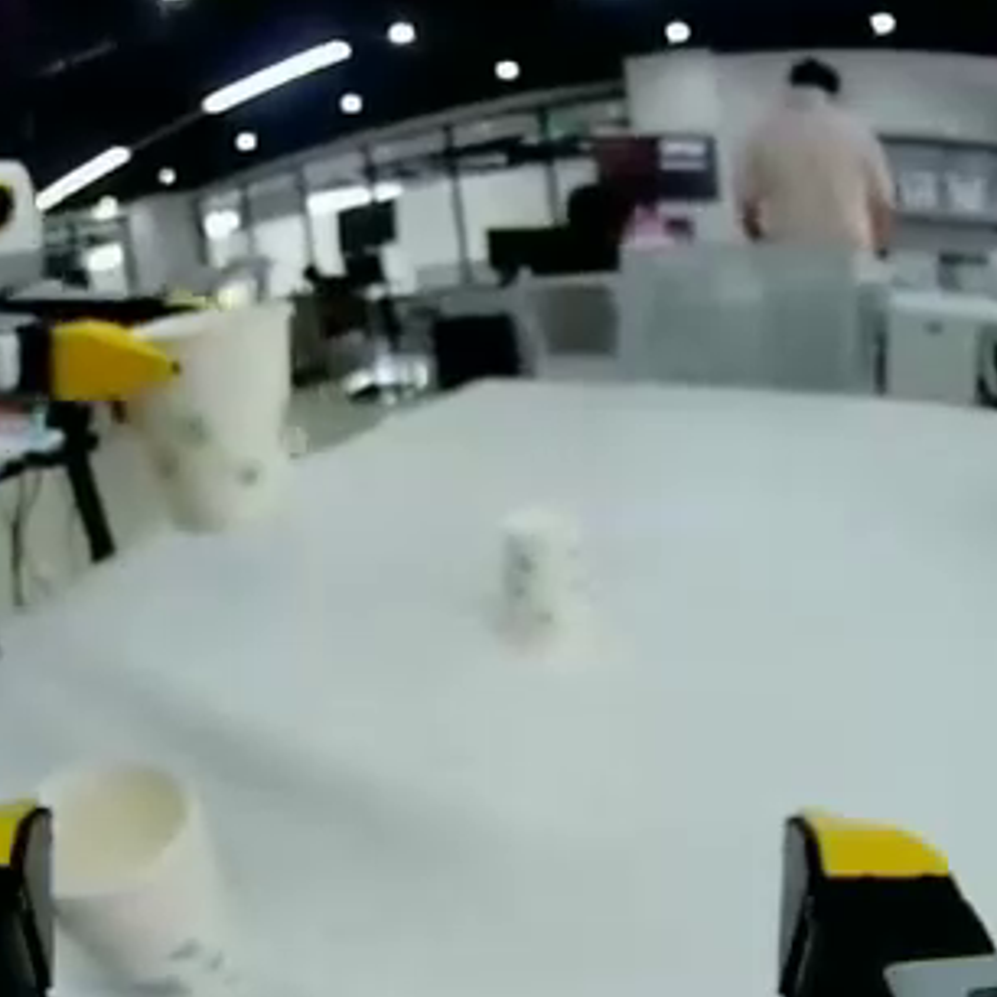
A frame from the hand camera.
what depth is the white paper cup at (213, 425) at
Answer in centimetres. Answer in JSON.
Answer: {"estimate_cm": 24.5}
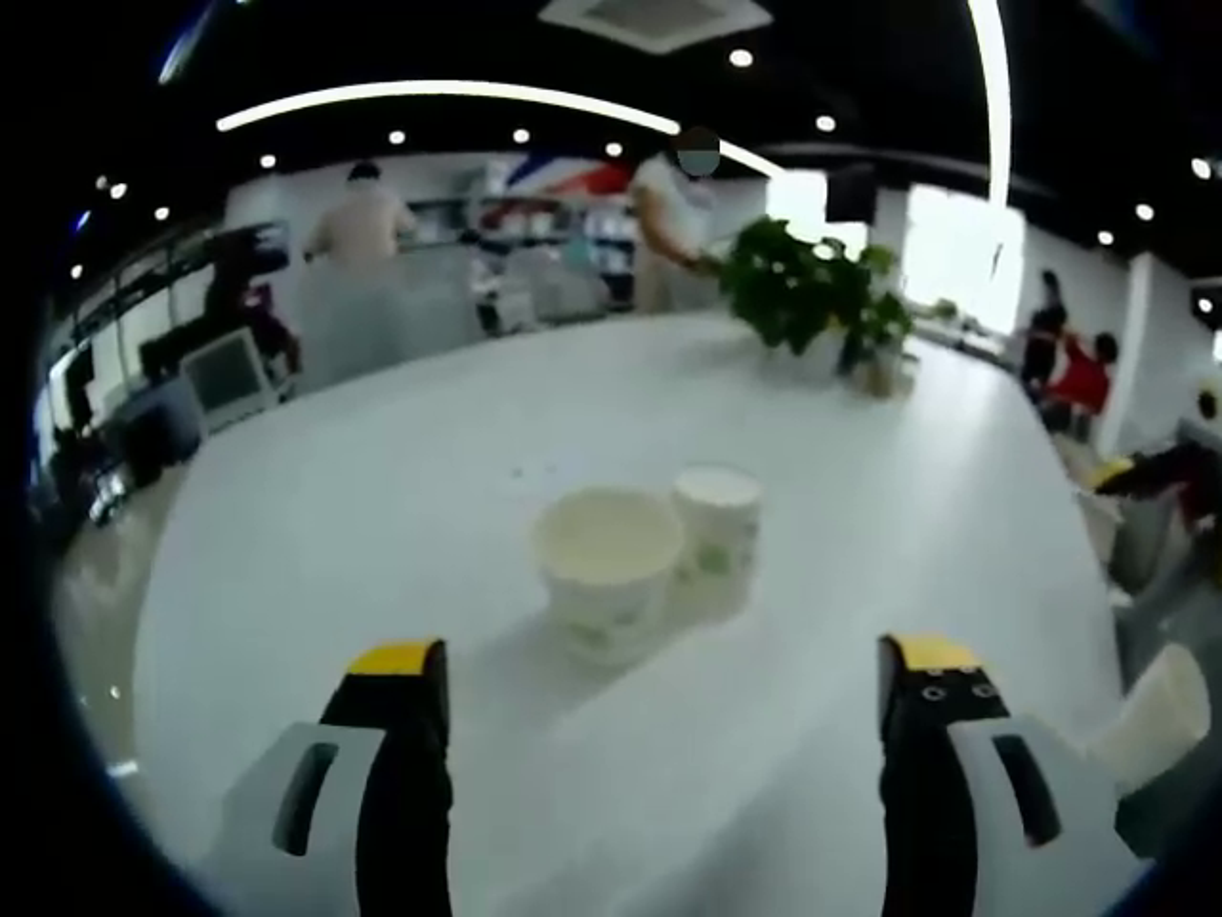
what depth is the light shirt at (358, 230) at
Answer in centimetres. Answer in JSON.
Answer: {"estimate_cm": 133.7}
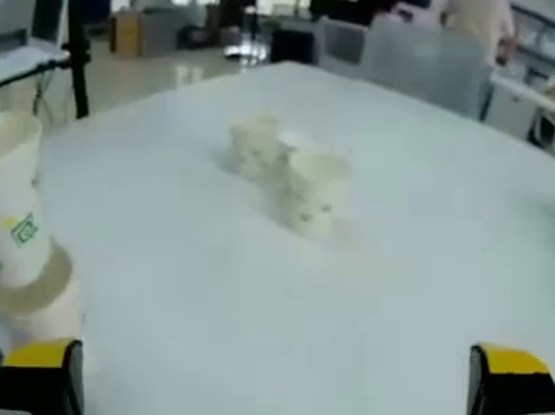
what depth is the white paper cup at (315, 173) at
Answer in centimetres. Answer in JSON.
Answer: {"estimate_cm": 35.3}
